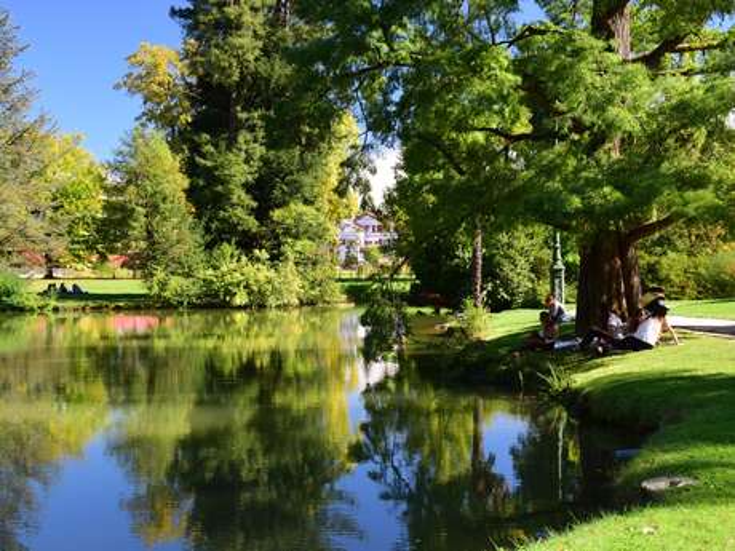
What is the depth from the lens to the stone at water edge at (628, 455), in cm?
1010.2
